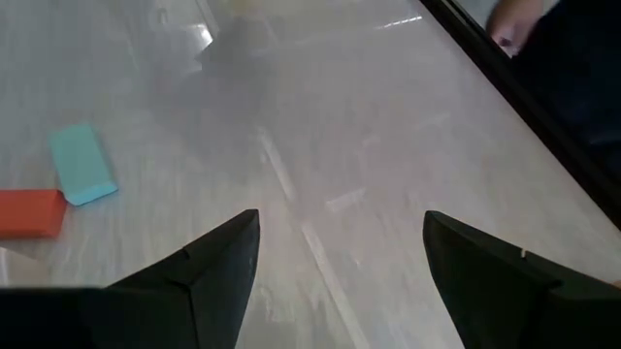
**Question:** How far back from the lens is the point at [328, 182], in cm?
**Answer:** ~25.9 cm.

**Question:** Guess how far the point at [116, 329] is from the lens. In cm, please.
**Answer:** ~3.9 cm.

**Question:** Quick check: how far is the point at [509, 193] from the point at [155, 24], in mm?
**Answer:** ~378 mm.

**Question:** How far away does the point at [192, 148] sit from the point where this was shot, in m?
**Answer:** ~0.259 m.

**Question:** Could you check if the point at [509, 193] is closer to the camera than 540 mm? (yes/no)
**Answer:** Yes.

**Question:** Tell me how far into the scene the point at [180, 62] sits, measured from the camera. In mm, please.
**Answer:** ~302 mm.

